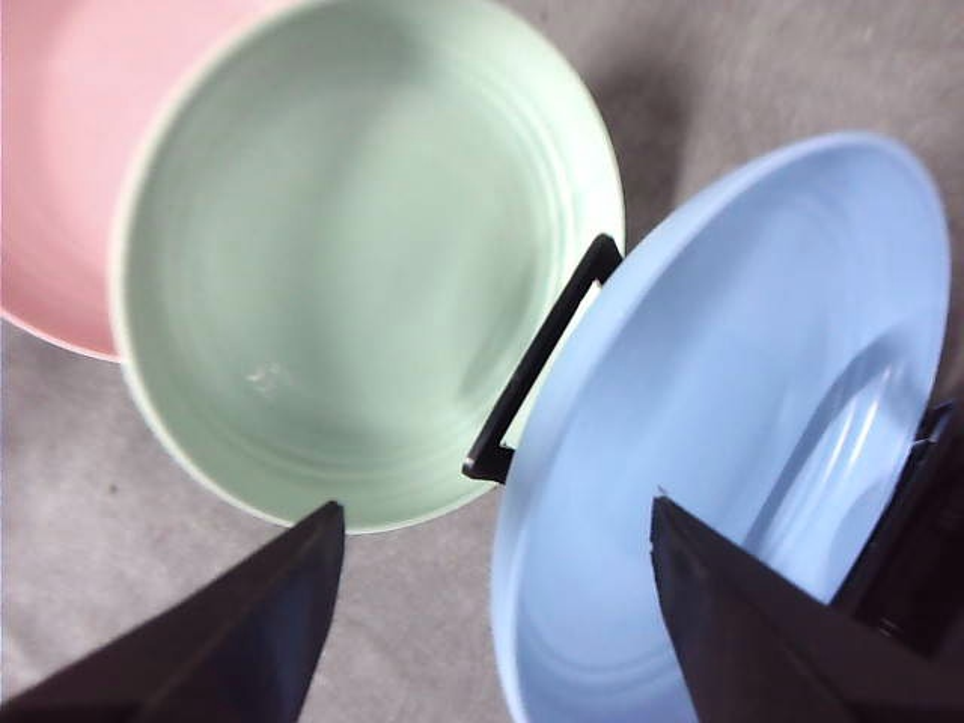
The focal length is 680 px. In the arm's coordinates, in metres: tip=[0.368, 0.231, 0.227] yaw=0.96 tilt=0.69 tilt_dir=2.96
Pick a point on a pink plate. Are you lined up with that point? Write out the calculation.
Pink plate: at (92, 67)
Spot straight below the gripper: (527, 523)
Gap right in the picture ~ -0.204 m
Gap up in the picture ~ 0.189 m
Picture right, in the arm's axes = (cos(yaw), sin(yaw)) = (cos(0.96), sin(0.96)) = (0.574, 0.819)
Picture up, in the arm's axes = (-sin(yaw), cos(yaw)) = (-0.819, 0.574)
Move = gap right * picture right + gap up * picture up = -0.204 * (0.574, 0.819) + 0.189 * (-0.819, 0.574) = (-0.272, -0.059) m
Goal = tip + move = (0.368, 0.231) + (-0.272, -0.059) = (0.096, 0.172) m
Distance to move = sqrt((-0.272)**2 + (-0.059)**2) = 0.278 m
Lined up (within 0.02 m)? 0.278 >= 0.02, so no
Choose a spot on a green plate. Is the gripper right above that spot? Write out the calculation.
Green plate: at (369, 196)
Spot straight below the gripper: (527, 523)
Gap right in the picture ~ -0.079 m
Gap up in the picture ~ 0.120 m
Picture right, in the arm's axes = (cos(yaw), sin(yaw)) = (cos(0.96), sin(0.96)) = (0.574, 0.819)
Picture up, in the arm's axes = (-sin(yaw), cos(yaw)) = (-0.819, 0.574)
Move = gap right * picture right + gap up * picture up = -0.079 * (0.574, 0.819) + 0.120 * (-0.819, 0.574) = (-0.144, 0.004) m
Goal = tip + move = (0.368, 0.231) + (-0.144, 0.004) = (0.224, 0.235) m
Distance to move = sqrt((-0.144)**2 + 0.004**2) = 0.144 m
Lined up (within 0.02 m)? 0.144 >= 0.02, so no
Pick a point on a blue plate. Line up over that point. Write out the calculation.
Blue plate: at (744, 375)
Spot straight below the gripper: (527, 523)
Gap right in the picture ~ 0.047 m
Gap up in the picture ~ 0.049 m
Picture right, in the arm's axes = (cos(yaw), sin(yaw)) = (cos(0.96), sin(0.96)) = (0.574, 0.819)
Picture up, in the arm's axes = (-sin(yaw), cos(yaw)) = (-0.819, 0.574)
Move = gap right * picture right + gap up * picture up = 0.047 * (0.574, 0.819) + 0.049 * (-0.819, 0.574) = (-0.013, 0.067) m
Goal = tip + move = (0.368, 0.231) + (-0.013, 0.067) = (0.355, 0.298) m
Distance to move = sqrt((-0.013)**2 + 0.067**2) = 0.068 m
Lined up already (within 0.02 m)? 0.068 >= 0.02, so no
